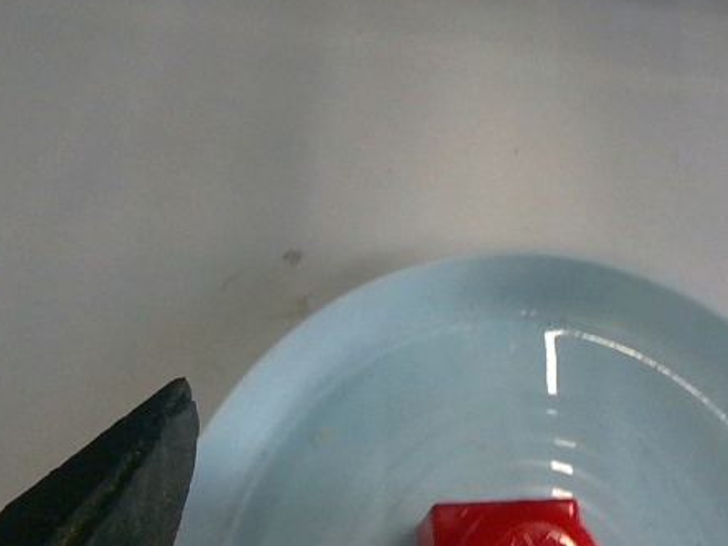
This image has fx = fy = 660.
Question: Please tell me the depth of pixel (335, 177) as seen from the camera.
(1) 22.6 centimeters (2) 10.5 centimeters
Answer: (1) 22.6 centimeters

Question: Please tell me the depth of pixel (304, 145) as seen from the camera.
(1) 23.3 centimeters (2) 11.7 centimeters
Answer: (1) 23.3 centimeters

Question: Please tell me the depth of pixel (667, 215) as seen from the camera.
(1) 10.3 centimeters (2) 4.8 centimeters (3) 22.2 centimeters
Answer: (3) 22.2 centimeters

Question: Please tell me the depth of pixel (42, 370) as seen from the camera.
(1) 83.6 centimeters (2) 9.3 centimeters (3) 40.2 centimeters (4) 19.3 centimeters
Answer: (4) 19.3 centimeters

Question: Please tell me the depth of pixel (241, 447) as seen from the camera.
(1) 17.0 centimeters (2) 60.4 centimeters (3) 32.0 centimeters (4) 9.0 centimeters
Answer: (1) 17.0 centimeters

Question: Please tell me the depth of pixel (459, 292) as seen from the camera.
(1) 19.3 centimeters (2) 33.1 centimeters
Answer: (1) 19.3 centimeters

